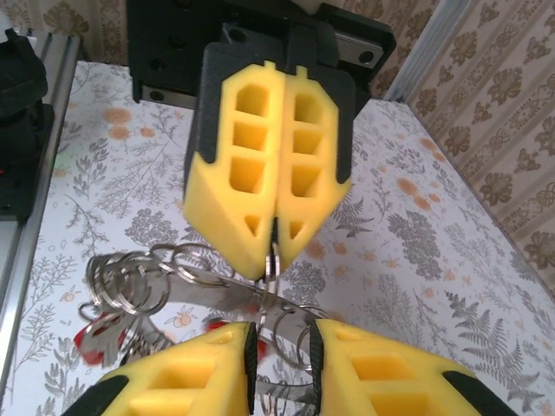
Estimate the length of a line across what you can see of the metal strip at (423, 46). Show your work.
Real size ≈ 5.6 cm
Edges: (416, 42), (436, 55)
Size in pixels = √((436 − 416)² + (55 − 42)²) = 24 px
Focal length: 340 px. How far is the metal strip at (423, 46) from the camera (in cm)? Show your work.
Distance = focal length × real size / size in pixels = 340 × 5.6 / 24 = 79.3 cm
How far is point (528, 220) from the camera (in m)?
0.600
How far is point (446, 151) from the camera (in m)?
0.760
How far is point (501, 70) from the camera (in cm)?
64.8
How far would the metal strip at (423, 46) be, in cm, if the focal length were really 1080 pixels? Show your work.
Distance = focal length × real size / size in pixels = 1080 × 5.6 / 24 = 252.0 cm
